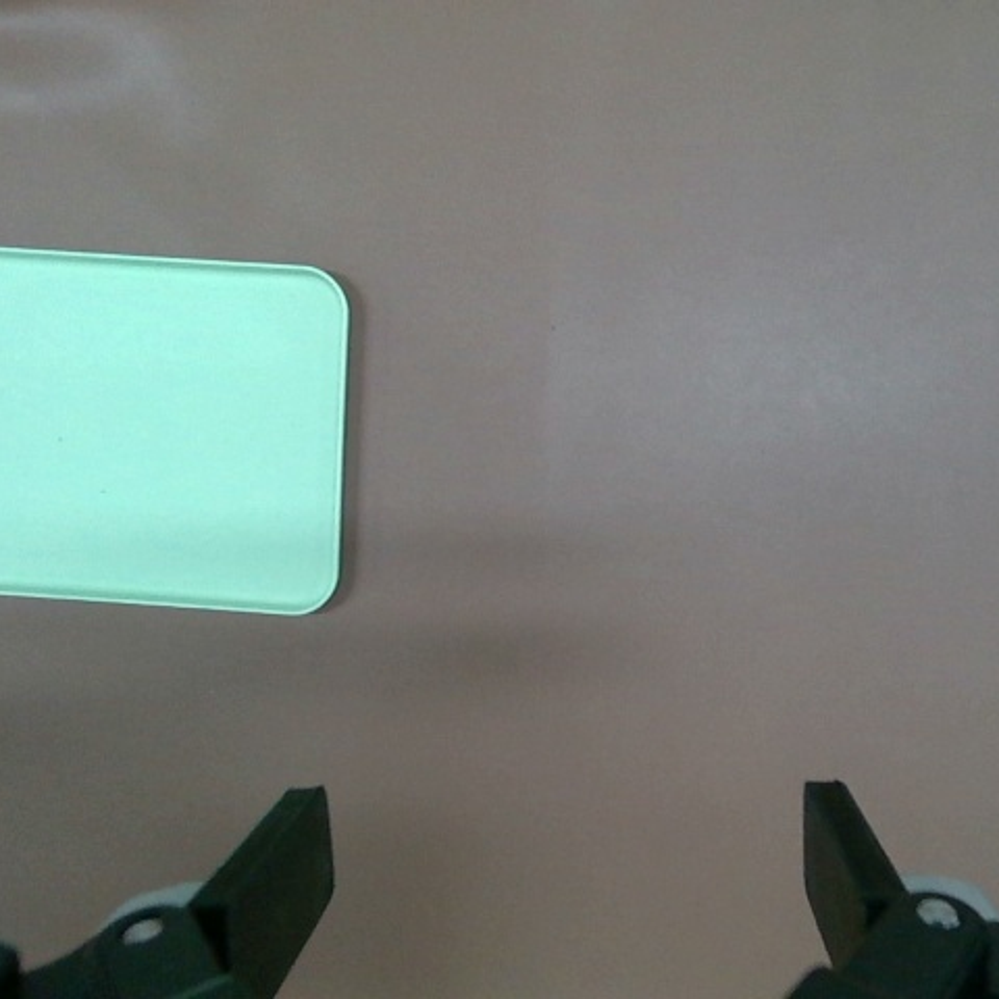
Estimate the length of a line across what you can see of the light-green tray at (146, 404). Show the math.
True size ≈ 26.5 cm
Edges: (133, 602), (153, 259)
Size in pixels = √((153 − 133)² + (602 − 259)²) = 344 px
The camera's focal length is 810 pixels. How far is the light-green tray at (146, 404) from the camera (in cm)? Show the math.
Distance from the camera = focal length × true size / size in pixels = 810 × 26.5 / 344 = 62.4 cm
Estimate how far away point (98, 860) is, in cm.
64.6
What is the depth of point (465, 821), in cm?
63.7
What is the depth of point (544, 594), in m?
0.62
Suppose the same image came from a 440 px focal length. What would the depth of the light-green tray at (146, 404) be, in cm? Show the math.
Distance from the camera = focal length × true size / size in pixels = 440 × 26.5 / 344 = 33.9 cm
